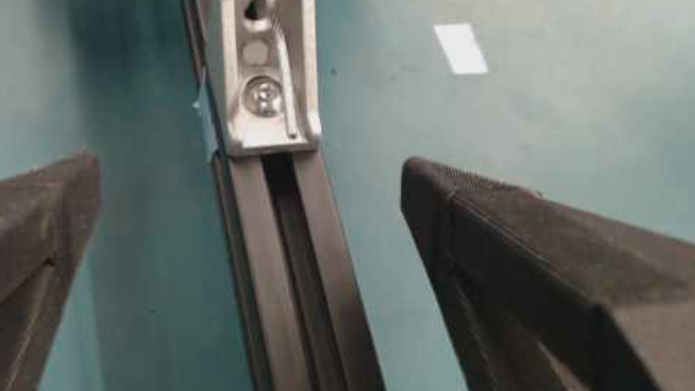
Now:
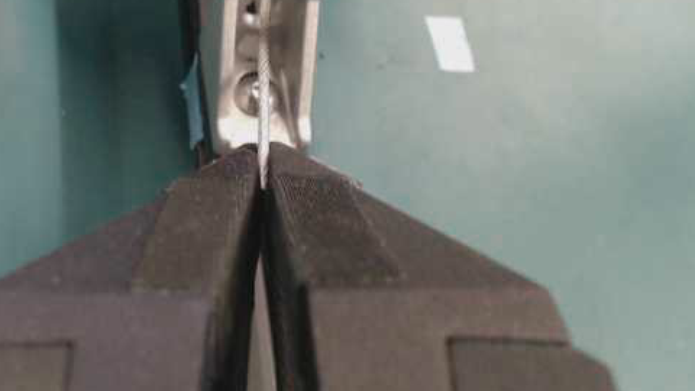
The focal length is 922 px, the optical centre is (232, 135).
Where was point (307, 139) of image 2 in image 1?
[318, 133]
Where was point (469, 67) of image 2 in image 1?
[482, 69]
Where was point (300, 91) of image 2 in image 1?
[306, 87]
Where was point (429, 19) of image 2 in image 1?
[438, 27]
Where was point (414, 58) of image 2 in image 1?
[426, 65]
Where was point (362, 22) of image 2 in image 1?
[371, 36]
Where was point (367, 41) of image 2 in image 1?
[377, 53]
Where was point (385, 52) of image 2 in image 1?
[397, 62]
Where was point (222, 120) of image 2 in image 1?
[231, 122]
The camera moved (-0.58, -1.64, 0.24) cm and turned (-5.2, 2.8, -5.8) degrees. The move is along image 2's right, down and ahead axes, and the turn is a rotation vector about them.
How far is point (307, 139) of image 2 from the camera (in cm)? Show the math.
Match in image 1: (318, 133)
Lens distortion: small
With the camera's turn undone = (318, 133) rotated by (5.2, -2.8, 5.8) degrees = (277, 56)
Shift in y = 56 - 139 = -83 px
Pixels from centre = 56 - 135 = -79 px
Depth = (focal length * move down - pixels from centre * move ahead) / shift = (922 * (-1.64) - (-79) * 0.24) / (-83) = (-1512.08 - (-18.96)) / (-83) = -1493.12 / (-83) = 18.0 cm
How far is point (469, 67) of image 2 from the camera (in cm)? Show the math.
Match in image 1: (482, 69)
Lens distortion: small
With the camera's turn undone = (482, 69) rotated by (5.2, -2.8, 5.8) degrees = (446, 9)
Shift in y = 9 - 67 = -58 px
Pixels from centre = 9 - 135 = -126 px
Depth = (focal length * move down - pixels from centre * move ahead) / shift = (922 * (-1.64) - (-126) * 0.24) / (-58) = (-1512.08 - (-30.24)) / (-58) = -1481.84 / (-58) = 25.5 cm
